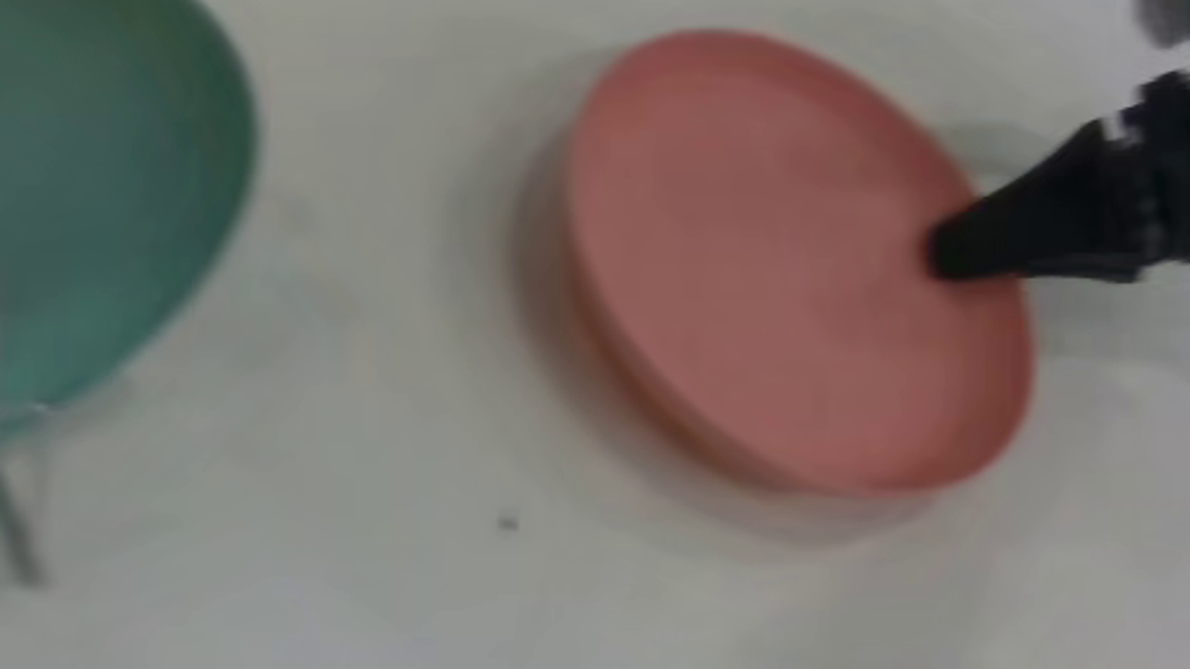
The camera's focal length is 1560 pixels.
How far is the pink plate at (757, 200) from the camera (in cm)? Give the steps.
Actual size ≈ 19.5 cm
Edge pixels: (604, 80), (987, 463)
Size in the image = √((987 - 604)² + (463 - 80)²) = 542 px
Distance from the camera = focal length × actual size / size in the image = 1560 × 19.5 / 542 = 56.1 cm
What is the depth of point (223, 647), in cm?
44.4
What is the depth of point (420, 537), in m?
0.486
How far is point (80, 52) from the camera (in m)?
0.352
